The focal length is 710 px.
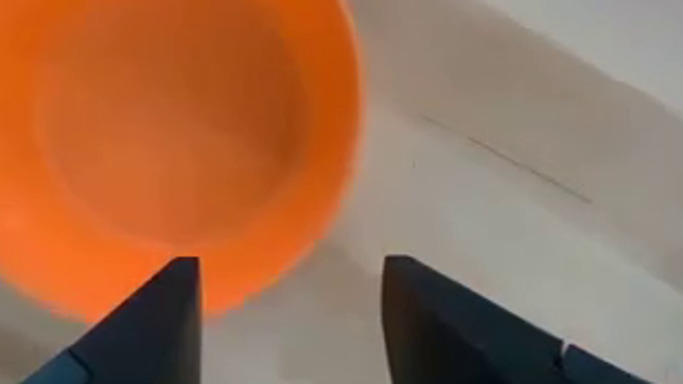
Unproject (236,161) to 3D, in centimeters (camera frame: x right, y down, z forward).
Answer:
(-3.4, -1.0, 22.4)

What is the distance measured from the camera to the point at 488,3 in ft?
0.730

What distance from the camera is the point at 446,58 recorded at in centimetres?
22.4

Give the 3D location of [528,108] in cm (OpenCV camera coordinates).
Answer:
(5.5, -2.5, 22.4)

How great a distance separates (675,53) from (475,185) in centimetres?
6.8

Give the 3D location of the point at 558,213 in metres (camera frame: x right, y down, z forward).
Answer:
(0.064, 0.006, 0.225)

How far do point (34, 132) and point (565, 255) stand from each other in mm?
169

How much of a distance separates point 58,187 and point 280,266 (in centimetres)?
8.8

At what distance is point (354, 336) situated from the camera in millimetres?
228

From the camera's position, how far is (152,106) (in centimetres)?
22.4

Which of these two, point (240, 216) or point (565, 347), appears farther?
point (240, 216)

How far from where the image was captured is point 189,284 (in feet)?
0.309

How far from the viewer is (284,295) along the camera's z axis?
0.745 feet

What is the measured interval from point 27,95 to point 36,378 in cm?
17.2

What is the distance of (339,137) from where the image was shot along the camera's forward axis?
0.189 metres

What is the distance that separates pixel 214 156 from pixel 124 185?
0.102ft

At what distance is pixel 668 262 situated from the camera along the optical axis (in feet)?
0.739

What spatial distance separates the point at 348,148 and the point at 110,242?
0.089 m

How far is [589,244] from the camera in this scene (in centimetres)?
22.5

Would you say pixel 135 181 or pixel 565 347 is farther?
pixel 135 181

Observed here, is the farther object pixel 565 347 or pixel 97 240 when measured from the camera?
pixel 97 240
